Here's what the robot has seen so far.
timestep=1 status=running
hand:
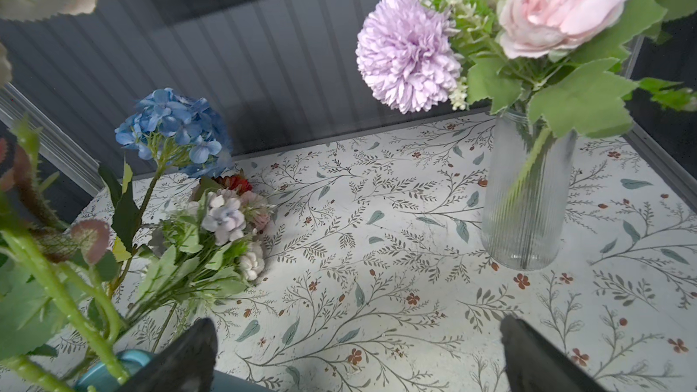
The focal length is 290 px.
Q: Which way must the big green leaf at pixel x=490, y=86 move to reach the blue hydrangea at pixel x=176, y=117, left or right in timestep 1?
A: Left.
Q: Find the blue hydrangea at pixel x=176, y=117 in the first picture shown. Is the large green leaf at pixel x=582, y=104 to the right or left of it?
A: Right.
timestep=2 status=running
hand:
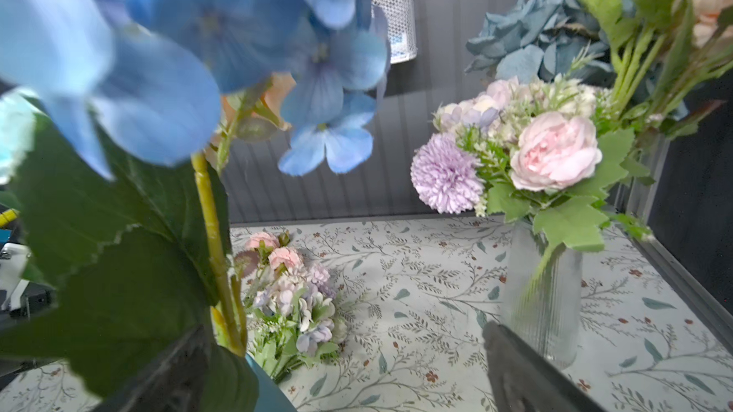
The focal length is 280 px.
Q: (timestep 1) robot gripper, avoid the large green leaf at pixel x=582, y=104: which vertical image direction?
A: Down.
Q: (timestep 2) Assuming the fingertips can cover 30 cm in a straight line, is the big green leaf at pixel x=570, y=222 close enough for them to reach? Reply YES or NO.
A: YES.
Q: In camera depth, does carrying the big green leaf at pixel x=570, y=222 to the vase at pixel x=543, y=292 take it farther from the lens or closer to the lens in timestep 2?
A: Farther.
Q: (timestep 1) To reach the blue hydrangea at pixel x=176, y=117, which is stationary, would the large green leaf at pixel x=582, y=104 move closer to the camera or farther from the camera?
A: Farther.
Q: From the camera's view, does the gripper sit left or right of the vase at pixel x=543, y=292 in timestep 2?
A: Left.
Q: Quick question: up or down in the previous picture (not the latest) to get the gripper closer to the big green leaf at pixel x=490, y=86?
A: Up.
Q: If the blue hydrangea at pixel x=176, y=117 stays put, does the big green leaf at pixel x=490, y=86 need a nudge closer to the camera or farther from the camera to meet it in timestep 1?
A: Farther.
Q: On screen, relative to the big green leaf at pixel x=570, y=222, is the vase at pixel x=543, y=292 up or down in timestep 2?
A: Down.
